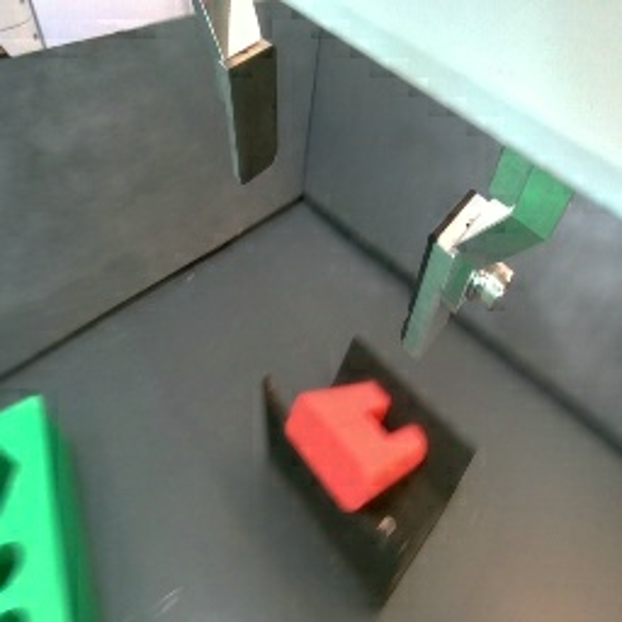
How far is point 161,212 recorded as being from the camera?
1.409ft

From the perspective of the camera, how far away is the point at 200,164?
0.454 m

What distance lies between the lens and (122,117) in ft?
1.355

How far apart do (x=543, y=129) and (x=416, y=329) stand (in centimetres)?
7.3

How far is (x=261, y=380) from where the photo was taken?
1.181 ft

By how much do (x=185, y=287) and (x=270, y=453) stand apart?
0.196m

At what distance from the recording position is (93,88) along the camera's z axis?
1.312 ft

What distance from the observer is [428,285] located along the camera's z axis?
119mm

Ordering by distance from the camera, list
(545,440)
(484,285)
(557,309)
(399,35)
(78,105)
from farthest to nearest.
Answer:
(78,105), (557,309), (545,440), (484,285), (399,35)

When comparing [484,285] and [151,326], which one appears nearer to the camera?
[484,285]

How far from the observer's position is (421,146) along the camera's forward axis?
0.446 metres

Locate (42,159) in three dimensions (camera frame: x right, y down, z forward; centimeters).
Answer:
(-25.9, -11.5, 37.4)

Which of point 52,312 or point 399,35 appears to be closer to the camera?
point 399,35

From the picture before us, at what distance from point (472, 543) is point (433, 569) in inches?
1.40

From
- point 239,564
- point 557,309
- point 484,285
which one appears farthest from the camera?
point 557,309

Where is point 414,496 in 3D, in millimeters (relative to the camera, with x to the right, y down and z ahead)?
(85, 105, 290)

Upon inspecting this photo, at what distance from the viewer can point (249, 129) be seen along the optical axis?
0.158m

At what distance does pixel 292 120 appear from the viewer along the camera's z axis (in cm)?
52.3

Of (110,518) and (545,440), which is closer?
(110,518)

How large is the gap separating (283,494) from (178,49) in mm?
395

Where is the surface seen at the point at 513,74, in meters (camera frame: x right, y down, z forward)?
(0.036, -0.031, 0.064)

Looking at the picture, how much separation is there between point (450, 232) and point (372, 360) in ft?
0.738

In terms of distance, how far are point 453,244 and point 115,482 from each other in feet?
0.969
